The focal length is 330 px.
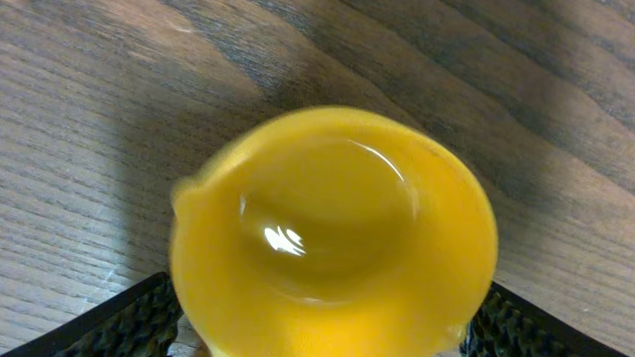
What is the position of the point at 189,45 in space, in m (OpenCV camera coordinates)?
(-0.033, -0.035, 0.084)

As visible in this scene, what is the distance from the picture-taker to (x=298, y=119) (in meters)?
0.078

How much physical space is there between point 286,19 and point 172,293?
83 mm

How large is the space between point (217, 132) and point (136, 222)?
35 millimetres

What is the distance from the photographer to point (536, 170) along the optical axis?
3.95 inches

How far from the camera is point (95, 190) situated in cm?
9.0

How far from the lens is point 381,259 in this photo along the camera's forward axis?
0.301 feet

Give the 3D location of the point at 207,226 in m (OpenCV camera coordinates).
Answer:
(-0.026, 0.011, 0.077)

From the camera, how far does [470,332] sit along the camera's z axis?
87 millimetres

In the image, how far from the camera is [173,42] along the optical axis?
8.4 cm

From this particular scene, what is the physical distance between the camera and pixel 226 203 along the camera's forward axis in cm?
8.2

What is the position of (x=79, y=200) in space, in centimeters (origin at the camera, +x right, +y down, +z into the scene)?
(-6.6, 0.6, 9.0)

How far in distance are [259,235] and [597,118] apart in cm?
10.7

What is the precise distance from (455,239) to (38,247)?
0.375 feet

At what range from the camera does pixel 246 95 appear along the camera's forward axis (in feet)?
0.289

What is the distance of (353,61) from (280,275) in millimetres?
62

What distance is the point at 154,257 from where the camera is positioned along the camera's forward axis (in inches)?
3.75

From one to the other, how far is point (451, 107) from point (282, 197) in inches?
2.16
